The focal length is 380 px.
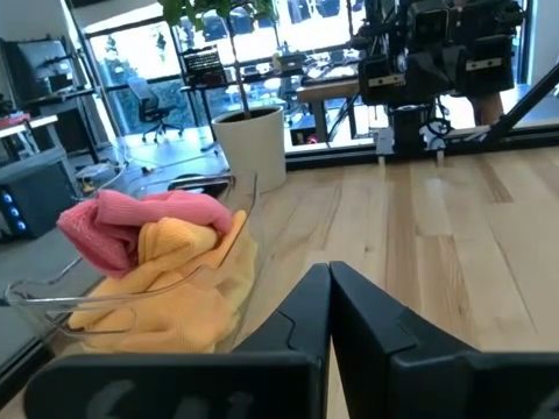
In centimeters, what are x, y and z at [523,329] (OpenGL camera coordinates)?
(19.7, -9.7, -29.5)

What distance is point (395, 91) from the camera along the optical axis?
1.671 ft

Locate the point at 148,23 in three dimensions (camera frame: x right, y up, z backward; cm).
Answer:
(-140.2, 198.9, -407.6)

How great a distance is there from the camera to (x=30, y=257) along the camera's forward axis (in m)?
2.682

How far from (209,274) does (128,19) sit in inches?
182.34

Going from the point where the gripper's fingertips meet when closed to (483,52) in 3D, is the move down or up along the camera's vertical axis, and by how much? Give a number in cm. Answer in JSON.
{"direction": "up", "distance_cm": 22.4}

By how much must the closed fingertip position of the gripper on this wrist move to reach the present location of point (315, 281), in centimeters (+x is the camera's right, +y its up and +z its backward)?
(-0.5, 0.3, 1.7)

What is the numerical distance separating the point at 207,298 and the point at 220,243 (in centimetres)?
5.6

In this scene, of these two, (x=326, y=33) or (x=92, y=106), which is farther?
(x=92, y=106)

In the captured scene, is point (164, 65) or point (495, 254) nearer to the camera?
point (495, 254)

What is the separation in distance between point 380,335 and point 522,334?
299 millimetres

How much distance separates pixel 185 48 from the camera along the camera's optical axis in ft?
12.675

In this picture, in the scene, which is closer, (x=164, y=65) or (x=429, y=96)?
(x=429, y=96)

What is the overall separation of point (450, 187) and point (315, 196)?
0.679 ft

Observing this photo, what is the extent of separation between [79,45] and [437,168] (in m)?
4.710

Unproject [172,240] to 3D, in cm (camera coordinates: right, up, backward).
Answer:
(-8.6, -2.5, -30.6)

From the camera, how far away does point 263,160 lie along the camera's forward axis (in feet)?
2.243

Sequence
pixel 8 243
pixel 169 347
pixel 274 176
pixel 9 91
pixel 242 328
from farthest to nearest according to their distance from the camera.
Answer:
pixel 9 91, pixel 8 243, pixel 274 176, pixel 242 328, pixel 169 347

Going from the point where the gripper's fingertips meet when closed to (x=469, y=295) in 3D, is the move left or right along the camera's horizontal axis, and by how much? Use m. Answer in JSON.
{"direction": "right", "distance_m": 0.164}

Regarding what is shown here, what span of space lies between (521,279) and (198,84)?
392.3cm

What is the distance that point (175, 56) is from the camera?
4.162 m

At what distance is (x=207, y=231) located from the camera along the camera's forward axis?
0.336 m

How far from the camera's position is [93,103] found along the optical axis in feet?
14.253

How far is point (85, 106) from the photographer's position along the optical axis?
13.967ft

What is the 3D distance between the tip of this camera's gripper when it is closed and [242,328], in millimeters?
276

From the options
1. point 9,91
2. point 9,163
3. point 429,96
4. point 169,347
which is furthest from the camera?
point 9,91

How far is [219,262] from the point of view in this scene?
0.329 m
